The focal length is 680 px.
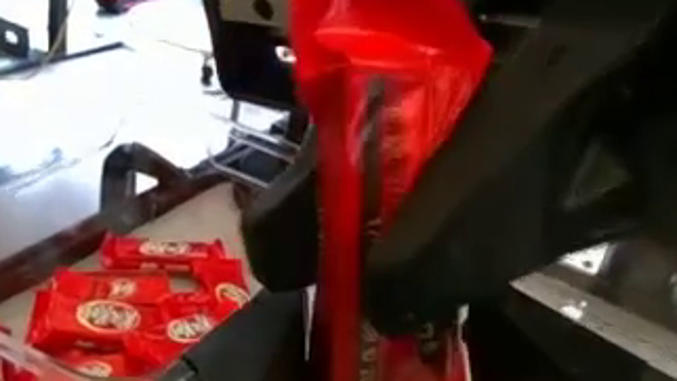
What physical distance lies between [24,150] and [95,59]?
96.0 cm

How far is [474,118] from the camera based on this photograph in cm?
9.6

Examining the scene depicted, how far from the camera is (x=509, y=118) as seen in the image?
0.316 feet

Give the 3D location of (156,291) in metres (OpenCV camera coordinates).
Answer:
(-0.119, 0.066, 0.440)

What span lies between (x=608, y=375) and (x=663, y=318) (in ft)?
1.824

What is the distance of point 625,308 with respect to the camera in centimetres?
57.5

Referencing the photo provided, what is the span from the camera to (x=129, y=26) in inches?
136.47

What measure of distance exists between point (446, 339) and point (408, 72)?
3.8 centimetres

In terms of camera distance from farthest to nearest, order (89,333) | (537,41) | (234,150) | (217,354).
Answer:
(234,150) → (89,333) → (537,41) → (217,354)

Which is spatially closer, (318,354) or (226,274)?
(318,354)

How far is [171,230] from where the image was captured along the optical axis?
543 mm

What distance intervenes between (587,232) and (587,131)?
0.017 metres

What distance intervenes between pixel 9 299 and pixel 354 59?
0.419 m

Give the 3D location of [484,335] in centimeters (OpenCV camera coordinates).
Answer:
(2.0, 2.0, 9.5)

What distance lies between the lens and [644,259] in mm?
584

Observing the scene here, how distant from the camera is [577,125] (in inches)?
4.07

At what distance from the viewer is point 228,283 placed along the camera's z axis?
1.556 ft

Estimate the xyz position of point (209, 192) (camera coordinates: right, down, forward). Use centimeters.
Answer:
(-11.6, 0.2, 60.3)

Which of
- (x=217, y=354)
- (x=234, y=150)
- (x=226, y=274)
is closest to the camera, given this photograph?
(x=217, y=354)

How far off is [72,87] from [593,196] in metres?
2.925

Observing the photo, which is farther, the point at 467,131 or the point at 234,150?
the point at 234,150

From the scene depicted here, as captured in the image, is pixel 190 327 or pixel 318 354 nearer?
pixel 318 354

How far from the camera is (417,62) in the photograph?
0.087 m
